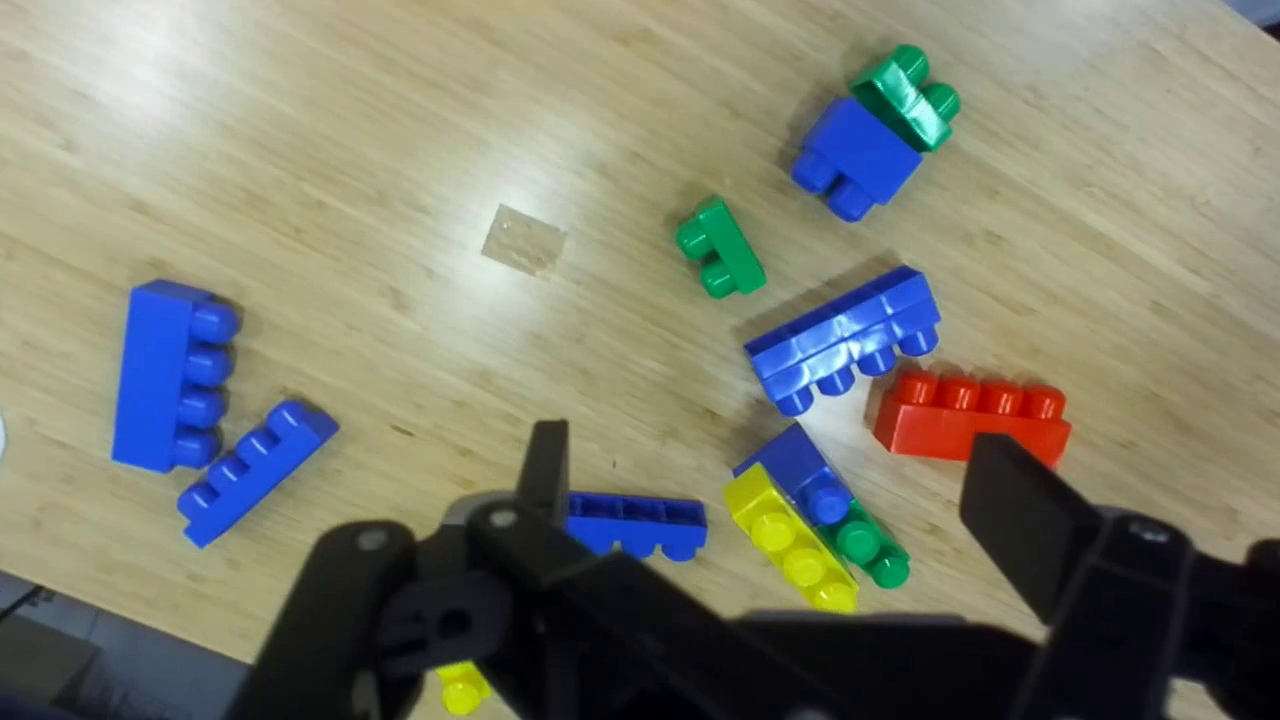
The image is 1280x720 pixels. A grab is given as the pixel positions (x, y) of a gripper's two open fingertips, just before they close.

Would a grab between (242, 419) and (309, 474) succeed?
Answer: Yes

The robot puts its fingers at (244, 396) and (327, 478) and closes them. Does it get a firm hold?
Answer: Yes

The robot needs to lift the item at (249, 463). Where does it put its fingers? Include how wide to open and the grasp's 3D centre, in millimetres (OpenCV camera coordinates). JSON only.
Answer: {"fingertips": [[230, 438], [286, 488]], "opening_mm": 52, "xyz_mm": [-275, 72, 530]}

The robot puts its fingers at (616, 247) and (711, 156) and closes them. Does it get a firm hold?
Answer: No

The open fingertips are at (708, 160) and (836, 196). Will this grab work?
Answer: No

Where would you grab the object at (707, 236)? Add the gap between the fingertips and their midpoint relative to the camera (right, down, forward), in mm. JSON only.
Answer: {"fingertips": [[678, 272], [751, 226]], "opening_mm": 58, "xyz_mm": [51, -77, 498]}

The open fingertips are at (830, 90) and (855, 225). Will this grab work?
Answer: Yes

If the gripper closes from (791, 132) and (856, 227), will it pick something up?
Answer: Yes

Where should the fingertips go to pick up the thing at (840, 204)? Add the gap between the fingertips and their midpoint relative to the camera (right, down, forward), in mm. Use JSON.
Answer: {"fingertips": [[794, 123], [892, 203]], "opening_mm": 87, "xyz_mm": [136, -132, 486]}

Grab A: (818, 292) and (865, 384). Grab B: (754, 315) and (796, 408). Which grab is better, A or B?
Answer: A

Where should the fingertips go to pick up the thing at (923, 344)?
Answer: [[819, 294], [859, 384]]

